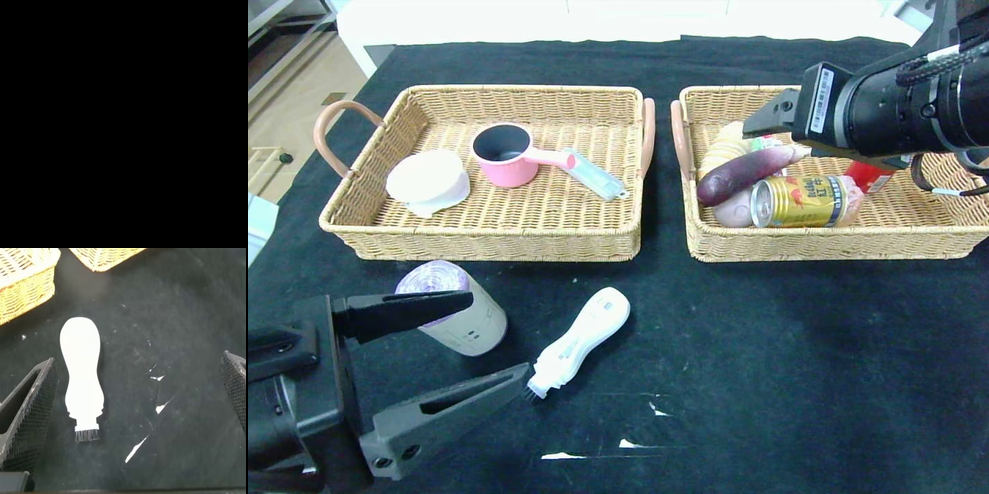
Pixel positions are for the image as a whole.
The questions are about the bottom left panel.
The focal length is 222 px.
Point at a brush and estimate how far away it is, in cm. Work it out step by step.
Position in the image: (81, 378)
Edge pixels: (78, 317), (87, 441)
Size in the image = sqrt((87 - 78)^2 + (441 - 317)^2) = 124 px
Real size ≈ 14.9 cm
Depth = focal length * real size / size in the image = 222 * 14.9 / 124 = 26.7 cm
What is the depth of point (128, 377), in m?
0.295
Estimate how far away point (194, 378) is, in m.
0.332
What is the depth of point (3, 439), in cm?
7.3
